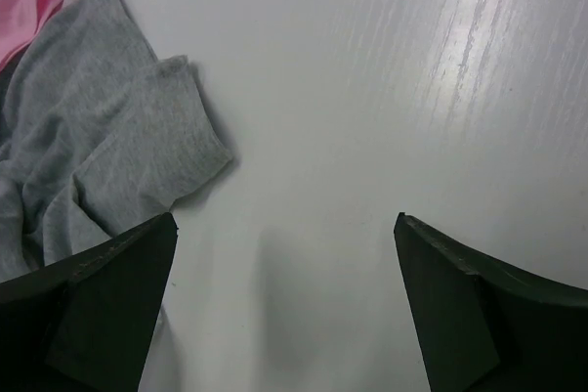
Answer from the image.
If the gray cloth near <99, 132> were dragged vertically to the bottom of the photo, would the bottom-right quarter contain it? Return JSON.
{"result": "no"}

For someone being photographed and looking back at this camera, is the gray cloth near <99, 132> on their left or right? Return JSON.
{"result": "right"}

